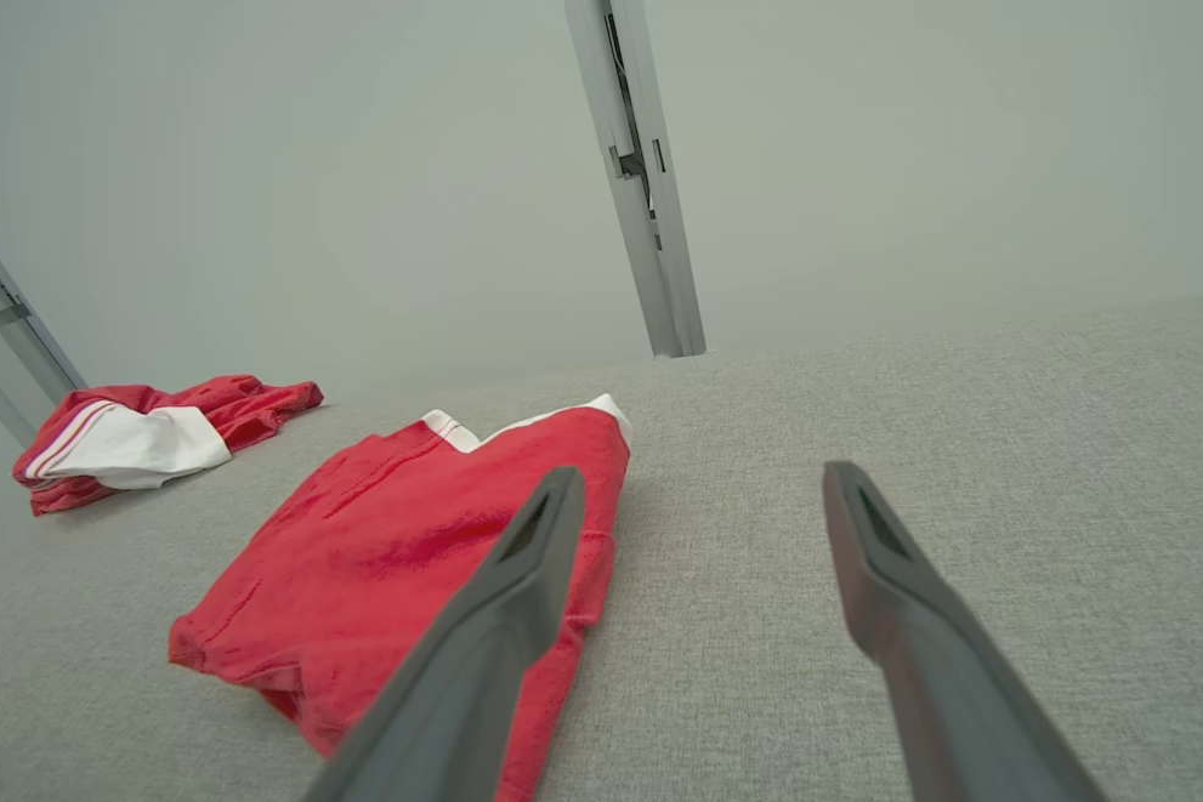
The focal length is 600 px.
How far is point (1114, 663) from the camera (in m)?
0.189
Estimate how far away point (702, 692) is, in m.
0.209
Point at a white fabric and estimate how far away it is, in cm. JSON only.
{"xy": [123, 447], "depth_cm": 43.1}
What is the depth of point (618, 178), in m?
0.706
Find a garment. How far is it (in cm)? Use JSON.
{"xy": [322, 604], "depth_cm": 23.0}
